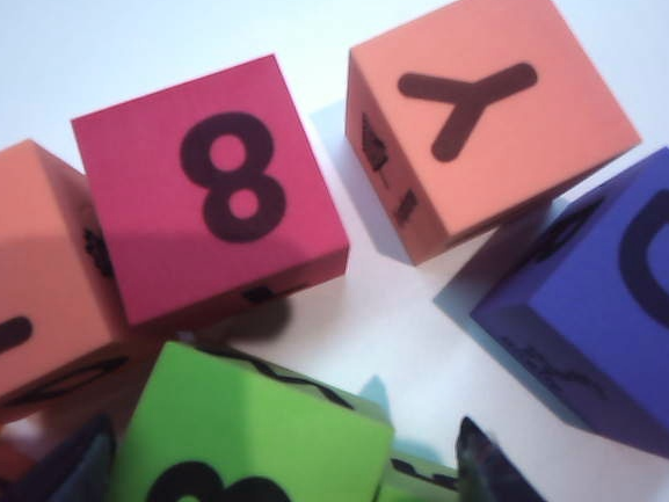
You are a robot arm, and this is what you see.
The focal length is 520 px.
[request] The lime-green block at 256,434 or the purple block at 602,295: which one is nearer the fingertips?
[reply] The lime-green block
